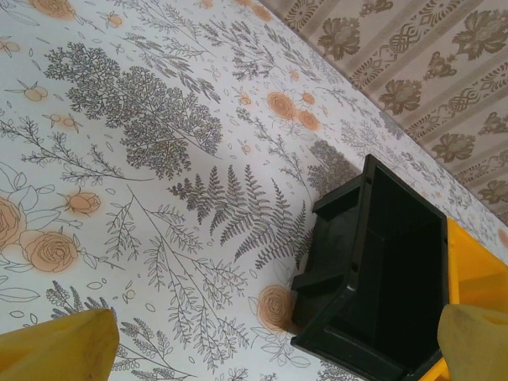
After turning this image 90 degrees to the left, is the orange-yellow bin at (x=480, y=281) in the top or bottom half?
Top
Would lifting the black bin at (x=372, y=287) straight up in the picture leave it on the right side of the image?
Yes
